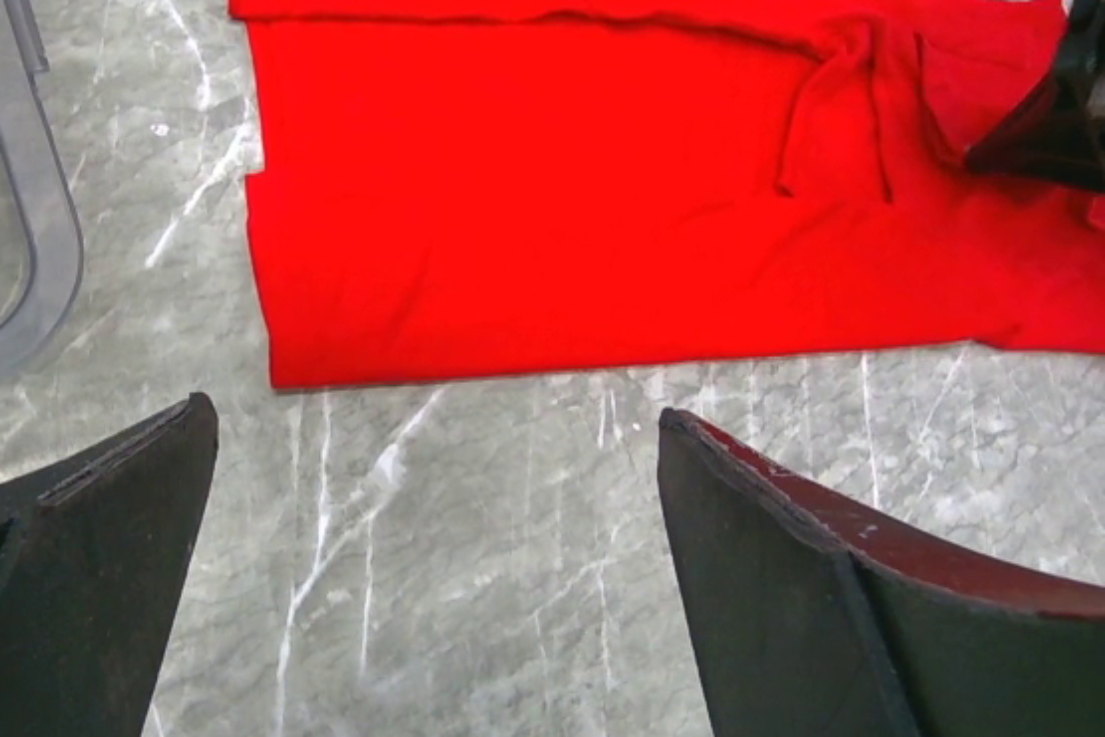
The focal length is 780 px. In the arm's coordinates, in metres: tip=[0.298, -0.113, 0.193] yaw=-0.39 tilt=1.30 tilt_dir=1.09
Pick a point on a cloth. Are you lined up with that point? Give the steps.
Cloth: pixel (572, 136)
Where the gripper would land if lowered vertically: (308, 542)
Gap right in the image ≈ 0.116 m
Gap up in the image ≈ 0.211 m
Image right, in the arm's axes = (cos(yaw), sin(yaw)) = (cos(-0.39), sin(-0.39)) = (0.925, -0.380)
Image up, in the arm's axes = (-sin(yaw), cos(yaw)) = (0.380, 0.925)
Move = gap right × image right + gap up × image up = 0.116 × (0.925, -0.380) + 0.211 × (0.380, 0.925) = (0.187, 0.151) m
Goal = tip + move = (0.298, -0.113) + (0.187, 0.151) = (0.485, 0.038) m
Distance to move = √(0.187² + 0.151²) = 0.240 m
Lined up (within 0.02 m)? 0.240 ≥ 0.02, so no
